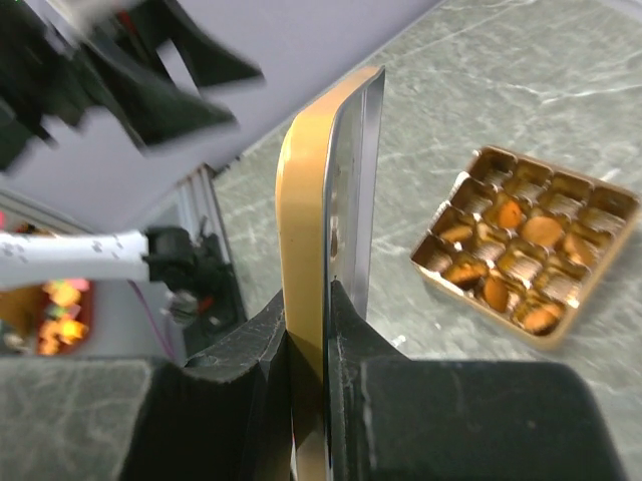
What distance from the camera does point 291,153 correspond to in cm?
8.1

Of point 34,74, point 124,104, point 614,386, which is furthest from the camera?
point 614,386

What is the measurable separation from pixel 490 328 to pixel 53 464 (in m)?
0.49

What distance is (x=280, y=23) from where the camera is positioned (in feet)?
2.33

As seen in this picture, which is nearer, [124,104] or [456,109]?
[124,104]

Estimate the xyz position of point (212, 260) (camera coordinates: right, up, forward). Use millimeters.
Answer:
(-209, -39, 707)

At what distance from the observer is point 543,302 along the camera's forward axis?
408 millimetres

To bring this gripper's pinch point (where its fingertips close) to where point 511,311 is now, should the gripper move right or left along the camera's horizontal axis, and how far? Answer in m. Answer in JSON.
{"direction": "right", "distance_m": 0.201}

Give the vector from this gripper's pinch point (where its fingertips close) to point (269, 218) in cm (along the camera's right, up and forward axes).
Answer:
(-10.1, 5.4, 56.4)

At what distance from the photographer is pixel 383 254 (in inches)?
22.43

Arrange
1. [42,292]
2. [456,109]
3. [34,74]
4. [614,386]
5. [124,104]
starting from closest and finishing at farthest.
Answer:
[124,104]
[34,74]
[614,386]
[456,109]
[42,292]

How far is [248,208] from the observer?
2.470 ft

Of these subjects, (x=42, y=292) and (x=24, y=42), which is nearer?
(x=24, y=42)

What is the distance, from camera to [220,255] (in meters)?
0.73

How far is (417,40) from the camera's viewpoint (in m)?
0.72

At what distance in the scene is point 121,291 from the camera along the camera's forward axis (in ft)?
2.72

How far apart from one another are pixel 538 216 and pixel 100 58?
450 millimetres

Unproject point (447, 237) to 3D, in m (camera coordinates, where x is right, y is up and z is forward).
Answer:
(0.148, 0.001, 0.488)

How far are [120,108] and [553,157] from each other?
0.50 meters

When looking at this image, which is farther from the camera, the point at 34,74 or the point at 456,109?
the point at 456,109

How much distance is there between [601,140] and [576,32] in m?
0.20

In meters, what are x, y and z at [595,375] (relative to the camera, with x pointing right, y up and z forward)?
(0.270, -0.139, 0.395)

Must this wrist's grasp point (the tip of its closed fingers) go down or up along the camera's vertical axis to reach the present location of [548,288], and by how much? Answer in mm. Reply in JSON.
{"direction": "down", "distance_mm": 34}

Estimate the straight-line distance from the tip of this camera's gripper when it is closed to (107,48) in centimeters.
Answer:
26.5

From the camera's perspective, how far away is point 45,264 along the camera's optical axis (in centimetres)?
52.6

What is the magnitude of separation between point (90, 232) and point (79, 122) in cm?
60.3

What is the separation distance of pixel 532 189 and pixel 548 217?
0.156 ft
